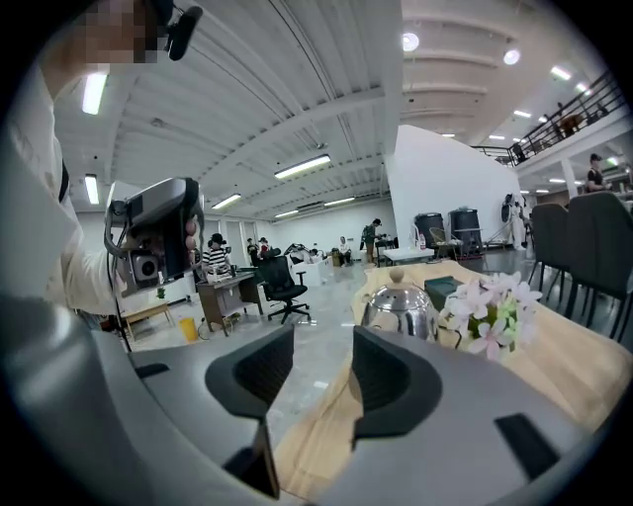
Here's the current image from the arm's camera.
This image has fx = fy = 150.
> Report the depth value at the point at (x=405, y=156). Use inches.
Depth: 107.1 inches.
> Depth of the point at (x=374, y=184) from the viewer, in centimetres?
471.9 centimetres, roughly.
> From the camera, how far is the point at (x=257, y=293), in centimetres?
Its depth is about 240.6 centimetres.
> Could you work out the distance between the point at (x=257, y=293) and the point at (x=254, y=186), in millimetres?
Looks like 2940 millimetres.
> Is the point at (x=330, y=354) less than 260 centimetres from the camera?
yes
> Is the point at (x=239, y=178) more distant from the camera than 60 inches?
yes
